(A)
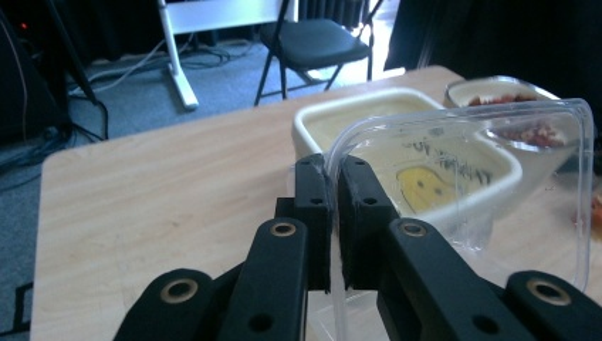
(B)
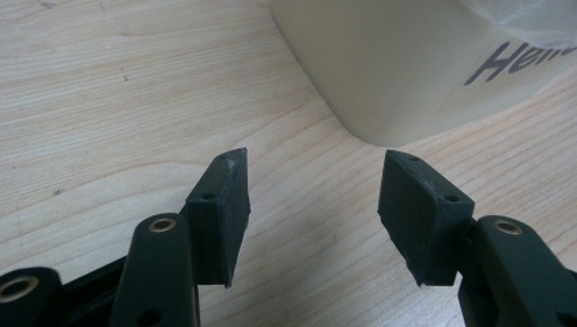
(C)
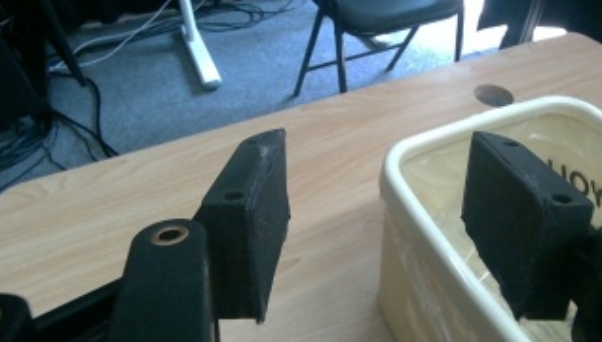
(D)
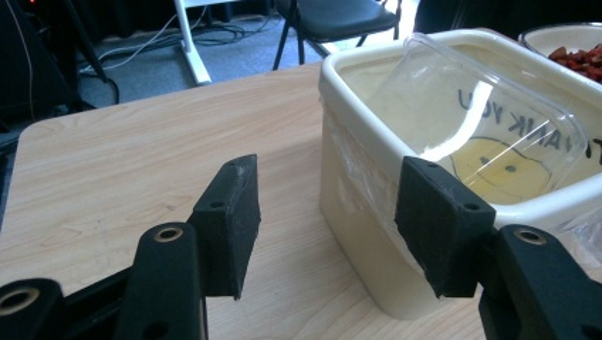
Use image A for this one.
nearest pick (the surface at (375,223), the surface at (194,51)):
the surface at (375,223)
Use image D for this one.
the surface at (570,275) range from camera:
5.7 cm
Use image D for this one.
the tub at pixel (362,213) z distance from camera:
20.3 cm
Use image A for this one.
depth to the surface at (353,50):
118.3 cm
